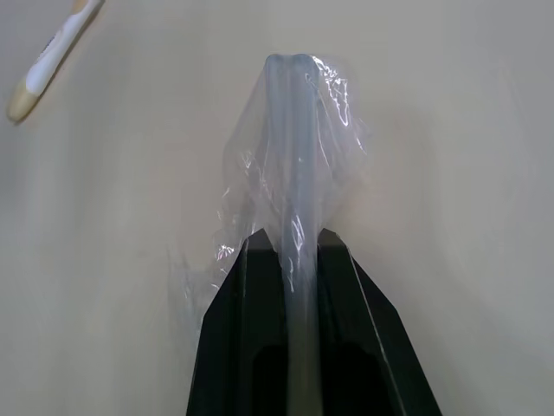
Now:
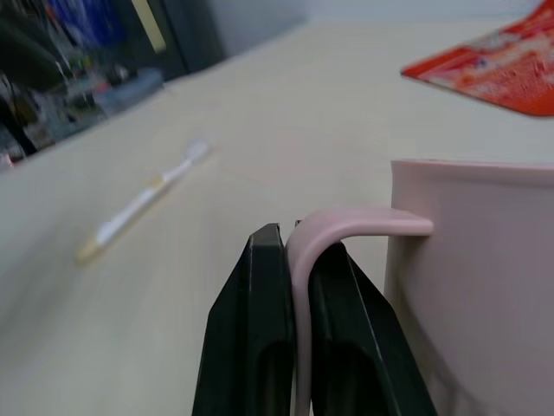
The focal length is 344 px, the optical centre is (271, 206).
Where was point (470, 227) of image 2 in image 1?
out of view
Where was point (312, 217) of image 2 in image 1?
moved
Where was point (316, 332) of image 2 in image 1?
on the gripper
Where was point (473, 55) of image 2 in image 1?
out of view
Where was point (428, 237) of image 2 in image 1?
moved
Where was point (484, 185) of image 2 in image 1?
moved
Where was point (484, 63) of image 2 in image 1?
out of view
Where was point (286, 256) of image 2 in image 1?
on the gripper
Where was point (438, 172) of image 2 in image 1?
moved
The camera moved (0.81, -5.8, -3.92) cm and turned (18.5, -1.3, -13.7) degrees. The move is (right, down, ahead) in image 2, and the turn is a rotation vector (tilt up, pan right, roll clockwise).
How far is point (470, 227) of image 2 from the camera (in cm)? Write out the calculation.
In image 1: out of view, so can't triangulate
Depth ≈ 6.4 cm
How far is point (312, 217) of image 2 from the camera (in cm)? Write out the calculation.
In image 1: it moved, so can't triangulate
Depth ≈ 7.8 cm
